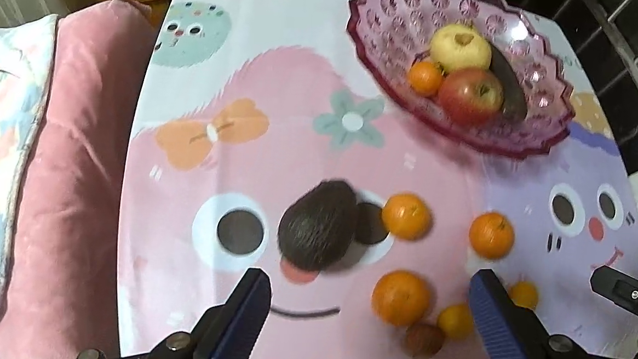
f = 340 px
Input: If the robot picked up the dark avocado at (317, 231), which horizontal direction would it need to carry it to reach the yellow apple?
Output: Right
Input: depth relative to the camera, the small orange at (402, 297) vs the glossy translucent pink plastic bowl at (396, 12): farther or closer?
Output: Closer
Input: Robot gripper fingers open to 4.9 cm: is the dark avocado too wide to fit between them? Answer yes or no.
Output: Yes
Input: To drag the glossy translucent pink plastic bowl at (396, 12) across to the small orange at (402, 297), does it go up or down in the image?
Output: Down
Input: Judging by the image, which way, down or up, should the dark avocado go to reach the glossy translucent pink plastic bowl at (396, 12)?
Output: Up
Input: Going from the glossy translucent pink plastic bowl at (396, 12) to the yellow apple at (457, 47), what are the camera-frame left/right, up/down and forward/back distances? A rough figure will do.
Output: Right by 6 cm; down by 6 cm; back by 3 cm
